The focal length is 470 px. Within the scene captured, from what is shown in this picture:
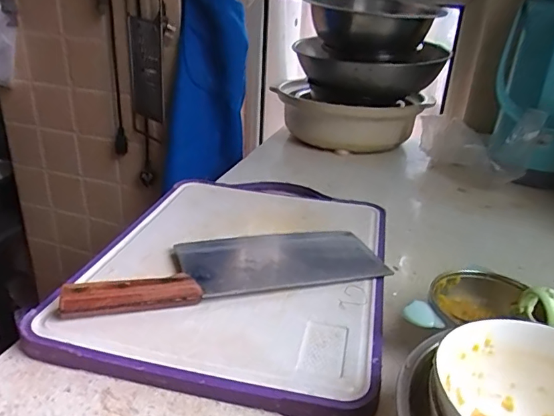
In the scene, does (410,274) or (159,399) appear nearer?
(159,399)

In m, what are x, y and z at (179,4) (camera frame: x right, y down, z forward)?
(-0.172, -0.356, 0.825)

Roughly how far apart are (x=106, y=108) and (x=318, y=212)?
0.563 meters

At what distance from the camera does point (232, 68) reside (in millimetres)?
878

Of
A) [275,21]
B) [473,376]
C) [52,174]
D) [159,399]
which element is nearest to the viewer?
[473,376]

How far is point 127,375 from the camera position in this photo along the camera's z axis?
373 millimetres

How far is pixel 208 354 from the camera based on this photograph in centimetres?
38.6

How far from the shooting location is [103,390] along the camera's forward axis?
14.36 inches

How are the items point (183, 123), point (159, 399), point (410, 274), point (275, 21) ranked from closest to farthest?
point (159, 399)
point (410, 274)
point (183, 123)
point (275, 21)

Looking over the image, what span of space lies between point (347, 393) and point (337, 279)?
147 mm

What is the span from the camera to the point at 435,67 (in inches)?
33.38

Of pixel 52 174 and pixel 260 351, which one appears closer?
pixel 260 351

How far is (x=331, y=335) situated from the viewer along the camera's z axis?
1.361 feet

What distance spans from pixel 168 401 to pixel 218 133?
63.3 centimetres

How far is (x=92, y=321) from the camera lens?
16.08 inches

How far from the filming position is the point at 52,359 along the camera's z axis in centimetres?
38.2

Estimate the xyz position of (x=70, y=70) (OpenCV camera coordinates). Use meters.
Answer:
(-0.429, -0.285, 0.979)

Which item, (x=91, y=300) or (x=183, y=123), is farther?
(x=183, y=123)

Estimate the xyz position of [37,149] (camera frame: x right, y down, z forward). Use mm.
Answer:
(-561, -138, 1102)

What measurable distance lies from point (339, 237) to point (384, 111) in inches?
14.75

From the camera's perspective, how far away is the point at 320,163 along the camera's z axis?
0.970 metres

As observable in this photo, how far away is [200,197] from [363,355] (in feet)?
1.254

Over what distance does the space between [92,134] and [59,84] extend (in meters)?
0.124
